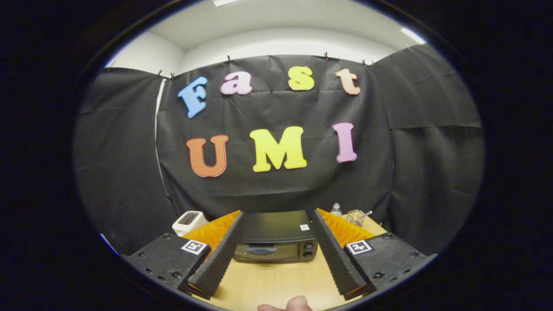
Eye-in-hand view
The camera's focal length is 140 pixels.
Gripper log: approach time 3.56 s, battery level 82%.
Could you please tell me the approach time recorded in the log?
It was 3.56 s.
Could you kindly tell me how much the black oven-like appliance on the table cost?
Sorry, I can't tell its price from the photo.
how far is it the surface at column 318, row 90 to the surface at column 384, row 168
[inches] Reply in plain English.
The Euclidean distance from the surface at column 318, row 90 to the surface at column 384, row 168 measures 33.5 in.
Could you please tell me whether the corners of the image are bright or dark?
The corners are dark, as the round fisheye view doesn't reach them.
The spot at pixel column 189, row 222 — depth? [inches] Reply in plain English.
The estimated depth of the spot at pixel column 189, row 222 from the camera is 19.5 in.
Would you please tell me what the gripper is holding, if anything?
Nothing; its jaws are open.
Camera-to-surface at column 293, row 245 range? [inches] Reply in plain English.
Looking through the camera, the surface at column 293, row 245 is about 14.3 in away.
Tell me the distance between the spot at pixel column 189, row 222 and the surface at column 243, row 71. [inches] Reply in plain English.
A string stretched from the spot at pixel column 189, row 222 to the surface at column 243, row 71 would measure 46.8 in.
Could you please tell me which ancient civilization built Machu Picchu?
Machu Picchu was built by the Inca civilization in the 15th century.
